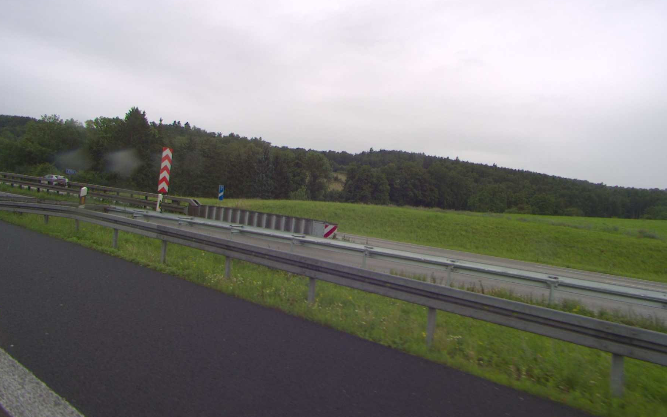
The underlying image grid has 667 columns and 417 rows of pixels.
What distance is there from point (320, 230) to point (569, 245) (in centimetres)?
2115

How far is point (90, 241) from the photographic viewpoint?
372 inches

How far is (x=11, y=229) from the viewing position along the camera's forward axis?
9876 millimetres

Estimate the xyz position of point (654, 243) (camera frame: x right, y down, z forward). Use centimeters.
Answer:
(2362, 247, 2635)

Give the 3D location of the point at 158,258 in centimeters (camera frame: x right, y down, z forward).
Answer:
(-393, 109, 834)

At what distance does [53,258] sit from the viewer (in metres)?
7.05

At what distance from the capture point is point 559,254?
25.5 meters

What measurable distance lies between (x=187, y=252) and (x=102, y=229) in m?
4.07

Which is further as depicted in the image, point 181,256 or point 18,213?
point 18,213

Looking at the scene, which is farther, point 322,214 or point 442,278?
point 322,214

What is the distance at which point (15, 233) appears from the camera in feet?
30.5

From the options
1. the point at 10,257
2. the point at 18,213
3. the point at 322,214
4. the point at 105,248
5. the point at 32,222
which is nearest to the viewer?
the point at 10,257

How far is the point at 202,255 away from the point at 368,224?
25144mm

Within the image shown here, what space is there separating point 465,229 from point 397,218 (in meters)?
6.12

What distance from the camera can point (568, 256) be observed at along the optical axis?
25.2m

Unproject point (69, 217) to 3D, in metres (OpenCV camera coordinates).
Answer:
(-7.24, 0.26, 10.24)

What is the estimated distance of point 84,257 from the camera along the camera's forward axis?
24.6 ft

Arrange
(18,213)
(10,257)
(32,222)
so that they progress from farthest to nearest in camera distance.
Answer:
(18,213) → (32,222) → (10,257)

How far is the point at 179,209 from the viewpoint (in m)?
19.6

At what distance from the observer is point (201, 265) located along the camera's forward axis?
7540mm

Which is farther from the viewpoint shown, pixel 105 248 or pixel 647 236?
pixel 647 236

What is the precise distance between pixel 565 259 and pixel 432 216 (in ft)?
37.7

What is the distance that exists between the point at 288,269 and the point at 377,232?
25598 mm
